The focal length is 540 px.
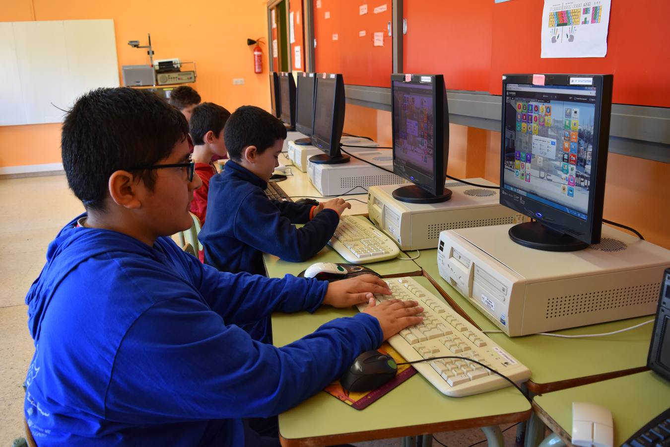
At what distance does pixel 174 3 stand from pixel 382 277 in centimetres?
704

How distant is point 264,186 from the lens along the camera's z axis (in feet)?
6.69

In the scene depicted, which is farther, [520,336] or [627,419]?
[520,336]

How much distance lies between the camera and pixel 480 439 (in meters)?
2.02

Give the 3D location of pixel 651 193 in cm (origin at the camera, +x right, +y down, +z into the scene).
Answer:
(90, -8, 153)

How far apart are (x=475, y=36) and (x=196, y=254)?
1.56 m

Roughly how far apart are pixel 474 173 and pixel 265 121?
3.31 feet

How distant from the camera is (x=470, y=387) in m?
0.97

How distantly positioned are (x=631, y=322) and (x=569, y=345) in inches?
7.9

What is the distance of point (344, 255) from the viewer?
5.61 ft

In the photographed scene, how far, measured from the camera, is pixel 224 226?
1829 millimetres

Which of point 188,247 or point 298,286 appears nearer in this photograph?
point 298,286

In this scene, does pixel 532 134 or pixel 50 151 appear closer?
pixel 532 134

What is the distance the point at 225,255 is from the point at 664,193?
1.39 meters

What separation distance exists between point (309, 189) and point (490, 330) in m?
1.63

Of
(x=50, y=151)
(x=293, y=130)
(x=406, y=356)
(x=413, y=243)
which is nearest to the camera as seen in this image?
(x=406, y=356)

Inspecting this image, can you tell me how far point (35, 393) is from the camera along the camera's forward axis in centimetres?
92

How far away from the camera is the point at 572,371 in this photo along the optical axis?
3.43 ft

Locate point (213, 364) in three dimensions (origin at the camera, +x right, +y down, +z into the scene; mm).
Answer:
(-200, 232, 880)

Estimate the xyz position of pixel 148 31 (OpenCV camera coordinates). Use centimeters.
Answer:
(-257, -265, 738)

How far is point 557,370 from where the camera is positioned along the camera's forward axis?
1049mm

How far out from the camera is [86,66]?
7203 millimetres

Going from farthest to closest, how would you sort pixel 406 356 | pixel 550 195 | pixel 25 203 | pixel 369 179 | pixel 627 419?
pixel 25 203 > pixel 369 179 > pixel 550 195 > pixel 406 356 > pixel 627 419
